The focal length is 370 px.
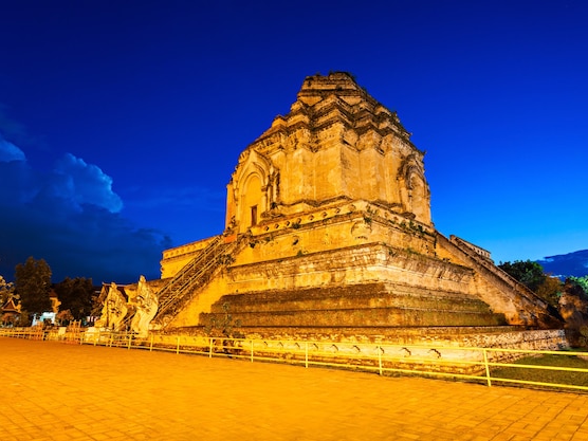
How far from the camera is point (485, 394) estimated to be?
6839 millimetres

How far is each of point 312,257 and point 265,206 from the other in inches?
317

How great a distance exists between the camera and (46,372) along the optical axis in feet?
31.7

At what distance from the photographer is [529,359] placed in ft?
43.4

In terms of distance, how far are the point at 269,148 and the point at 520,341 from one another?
58.8 ft

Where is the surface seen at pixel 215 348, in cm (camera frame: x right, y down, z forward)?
(-300, 487, 1414)

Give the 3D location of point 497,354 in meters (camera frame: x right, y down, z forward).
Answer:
(6.43, 4.24, 11.66)

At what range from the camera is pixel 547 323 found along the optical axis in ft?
56.7

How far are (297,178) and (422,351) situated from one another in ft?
47.6

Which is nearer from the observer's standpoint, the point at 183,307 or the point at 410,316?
the point at 410,316

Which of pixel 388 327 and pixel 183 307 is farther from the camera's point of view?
pixel 183 307

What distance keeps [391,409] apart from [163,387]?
4650 millimetres

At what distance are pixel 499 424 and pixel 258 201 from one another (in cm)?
2112

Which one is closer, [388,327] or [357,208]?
[388,327]

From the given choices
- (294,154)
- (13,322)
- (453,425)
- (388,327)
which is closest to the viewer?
(453,425)

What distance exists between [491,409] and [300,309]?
9.59m

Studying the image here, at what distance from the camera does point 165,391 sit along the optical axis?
7.27 metres

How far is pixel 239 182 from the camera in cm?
2655

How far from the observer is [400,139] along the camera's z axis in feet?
82.3

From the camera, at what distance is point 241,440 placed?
456 cm

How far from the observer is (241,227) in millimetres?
25866

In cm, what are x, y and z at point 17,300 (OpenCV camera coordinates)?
(-3695, 1073, 4976)

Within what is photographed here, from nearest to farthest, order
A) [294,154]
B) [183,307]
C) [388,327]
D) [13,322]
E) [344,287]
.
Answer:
[388,327]
[344,287]
[183,307]
[294,154]
[13,322]
